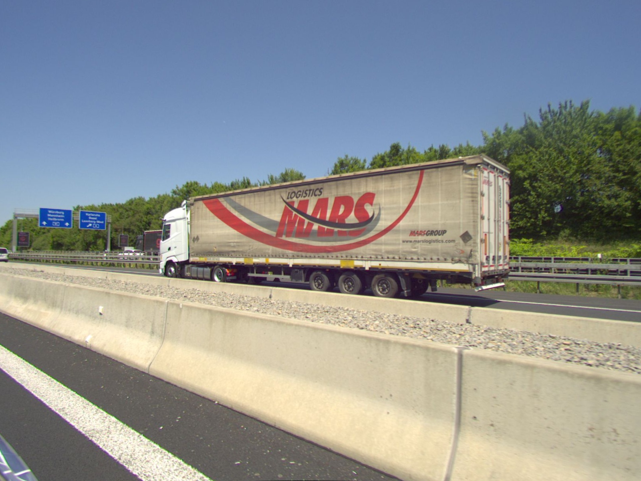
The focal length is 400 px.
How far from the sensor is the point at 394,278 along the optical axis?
12171mm

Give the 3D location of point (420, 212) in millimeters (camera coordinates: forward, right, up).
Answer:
(11561, 2866, 777)

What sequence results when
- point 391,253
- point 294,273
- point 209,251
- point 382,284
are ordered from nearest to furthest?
point 391,253 → point 382,284 → point 294,273 → point 209,251

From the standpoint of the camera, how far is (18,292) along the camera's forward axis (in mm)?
8550

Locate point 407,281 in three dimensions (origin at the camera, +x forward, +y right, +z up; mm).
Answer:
(11888, 2559, -1180)

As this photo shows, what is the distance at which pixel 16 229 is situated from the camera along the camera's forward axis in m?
69.5

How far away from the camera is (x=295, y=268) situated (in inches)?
576

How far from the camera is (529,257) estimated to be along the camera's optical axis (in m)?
9.80

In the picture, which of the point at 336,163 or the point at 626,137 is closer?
the point at 626,137

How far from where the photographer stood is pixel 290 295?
563 inches

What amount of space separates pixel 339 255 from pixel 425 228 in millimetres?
3109

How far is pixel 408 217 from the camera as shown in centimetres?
1181

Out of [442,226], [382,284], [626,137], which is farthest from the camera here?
[626,137]

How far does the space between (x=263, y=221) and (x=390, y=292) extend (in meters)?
6.00

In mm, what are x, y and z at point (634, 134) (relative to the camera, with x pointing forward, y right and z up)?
(32893, 25132, 8218)

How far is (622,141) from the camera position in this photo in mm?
33505

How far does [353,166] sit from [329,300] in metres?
43.4

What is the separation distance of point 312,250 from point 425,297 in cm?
439

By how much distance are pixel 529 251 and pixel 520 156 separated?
36.9 metres

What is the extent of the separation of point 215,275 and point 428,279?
32.0 ft

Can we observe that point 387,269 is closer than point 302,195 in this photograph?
Yes

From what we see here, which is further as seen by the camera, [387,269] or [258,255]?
[258,255]

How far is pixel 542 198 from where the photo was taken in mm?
9655
